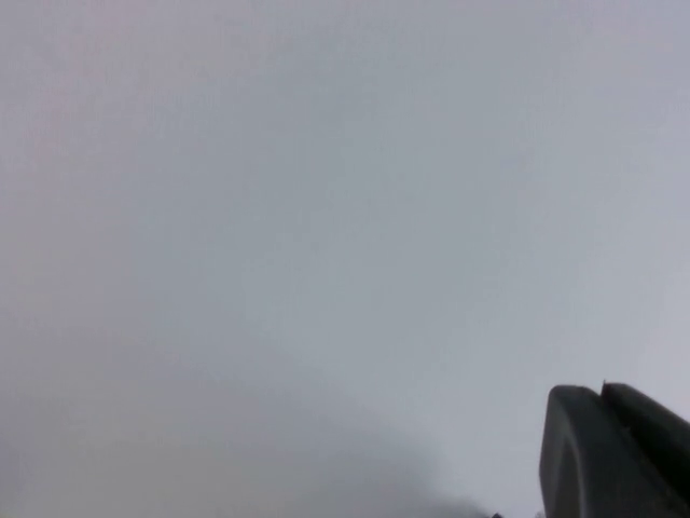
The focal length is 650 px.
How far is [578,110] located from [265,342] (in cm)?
31.1

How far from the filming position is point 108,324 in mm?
538

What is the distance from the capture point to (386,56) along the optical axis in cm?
49.8

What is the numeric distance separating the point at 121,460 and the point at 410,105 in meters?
0.38

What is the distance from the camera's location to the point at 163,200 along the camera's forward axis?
51.8 cm

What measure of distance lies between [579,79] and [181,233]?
33.2 centimetres

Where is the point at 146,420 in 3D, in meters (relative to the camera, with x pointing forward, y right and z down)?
(0.558, -0.170, 0.131)

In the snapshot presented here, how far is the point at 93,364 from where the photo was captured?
54.5cm

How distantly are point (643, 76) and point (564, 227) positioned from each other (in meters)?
0.13

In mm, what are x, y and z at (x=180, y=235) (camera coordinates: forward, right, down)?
(525, -133, -24)

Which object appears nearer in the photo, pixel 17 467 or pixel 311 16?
pixel 311 16

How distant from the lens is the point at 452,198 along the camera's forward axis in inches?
20.67

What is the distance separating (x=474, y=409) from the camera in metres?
0.57

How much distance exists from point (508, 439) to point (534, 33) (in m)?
0.34

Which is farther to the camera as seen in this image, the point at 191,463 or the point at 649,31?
the point at 191,463

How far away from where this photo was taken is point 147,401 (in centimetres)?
55.4

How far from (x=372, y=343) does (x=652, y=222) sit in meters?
0.25

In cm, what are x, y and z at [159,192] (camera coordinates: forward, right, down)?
(51.7, -14.8, -5.8)

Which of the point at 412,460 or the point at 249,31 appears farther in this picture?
the point at 412,460

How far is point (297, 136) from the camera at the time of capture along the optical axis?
510 millimetres

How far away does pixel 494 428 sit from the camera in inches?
22.62
